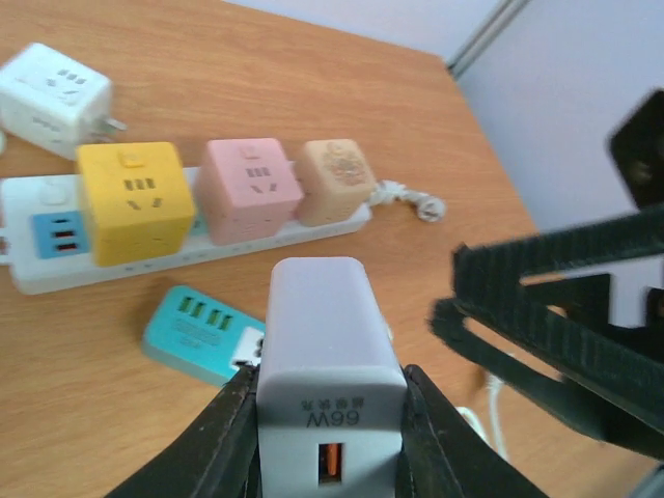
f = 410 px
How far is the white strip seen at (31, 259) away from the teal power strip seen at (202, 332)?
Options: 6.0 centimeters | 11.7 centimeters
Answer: 11.7 centimeters
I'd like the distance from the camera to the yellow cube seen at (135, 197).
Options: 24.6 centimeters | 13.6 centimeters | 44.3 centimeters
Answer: 24.6 centimeters
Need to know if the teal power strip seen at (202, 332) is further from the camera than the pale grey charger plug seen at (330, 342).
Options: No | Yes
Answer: Yes
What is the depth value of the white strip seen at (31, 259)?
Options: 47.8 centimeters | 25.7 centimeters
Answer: 25.7 centimeters
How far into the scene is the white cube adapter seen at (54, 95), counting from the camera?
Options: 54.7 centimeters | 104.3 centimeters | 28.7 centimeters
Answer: 28.7 centimeters
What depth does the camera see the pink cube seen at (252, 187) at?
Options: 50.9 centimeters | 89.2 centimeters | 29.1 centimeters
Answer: 29.1 centimeters
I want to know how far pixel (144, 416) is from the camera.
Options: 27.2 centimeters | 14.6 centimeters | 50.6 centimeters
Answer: 27.2 centimeters
